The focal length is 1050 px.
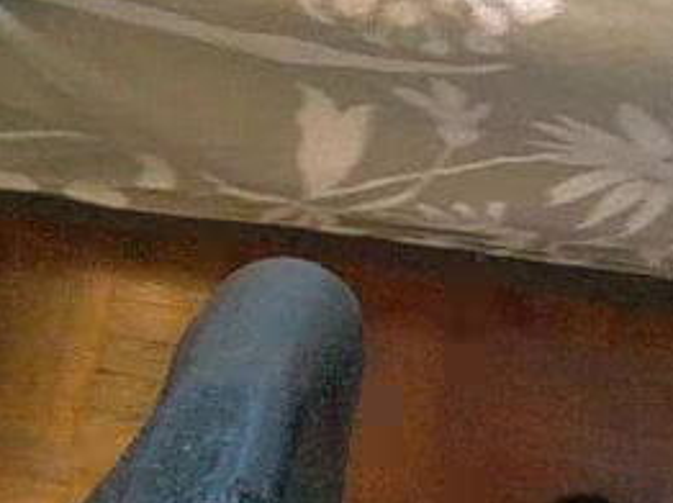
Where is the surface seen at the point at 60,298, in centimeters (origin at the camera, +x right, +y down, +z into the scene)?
(-18.4, 3.3, 72.8)

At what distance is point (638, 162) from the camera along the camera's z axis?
1.092 ft

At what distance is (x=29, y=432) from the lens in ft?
2.359

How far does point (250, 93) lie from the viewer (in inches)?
13.79

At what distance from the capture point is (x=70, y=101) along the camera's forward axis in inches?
14.51

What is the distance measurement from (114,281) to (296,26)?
0.443 metres

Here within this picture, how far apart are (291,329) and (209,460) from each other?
0.021 metres

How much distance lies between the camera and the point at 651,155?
32.7 centimetres

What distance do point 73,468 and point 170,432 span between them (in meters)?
0.670

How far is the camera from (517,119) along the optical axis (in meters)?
0.327

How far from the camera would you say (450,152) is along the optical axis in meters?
0.361

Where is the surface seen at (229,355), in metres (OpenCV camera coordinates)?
(-0.008, 0.008, 0.082)

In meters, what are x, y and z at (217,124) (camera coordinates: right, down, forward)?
(-0.041, -0.044, 0.368)

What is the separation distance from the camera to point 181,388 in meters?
0.078

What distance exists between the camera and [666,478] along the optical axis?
0.641 metres
